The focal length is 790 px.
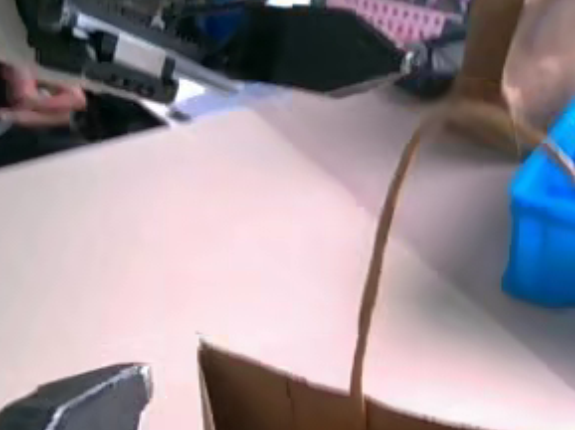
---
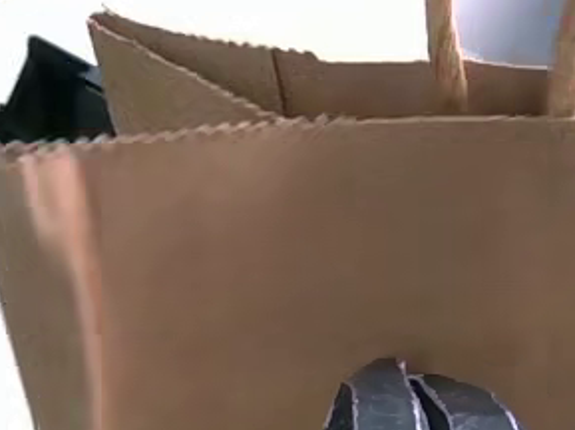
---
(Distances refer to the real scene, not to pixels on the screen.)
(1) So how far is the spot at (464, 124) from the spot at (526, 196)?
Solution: 1.1 centimetres
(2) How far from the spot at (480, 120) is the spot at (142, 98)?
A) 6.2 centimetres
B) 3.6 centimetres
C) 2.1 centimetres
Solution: A)
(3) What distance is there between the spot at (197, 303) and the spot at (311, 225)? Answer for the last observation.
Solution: 1.8 centimetres
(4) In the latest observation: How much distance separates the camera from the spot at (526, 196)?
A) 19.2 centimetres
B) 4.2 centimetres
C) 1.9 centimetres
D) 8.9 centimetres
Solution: D)
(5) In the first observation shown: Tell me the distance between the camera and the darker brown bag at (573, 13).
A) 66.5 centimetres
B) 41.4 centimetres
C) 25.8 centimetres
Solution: A)
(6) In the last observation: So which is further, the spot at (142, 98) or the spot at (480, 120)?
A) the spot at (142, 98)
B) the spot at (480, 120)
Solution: A)
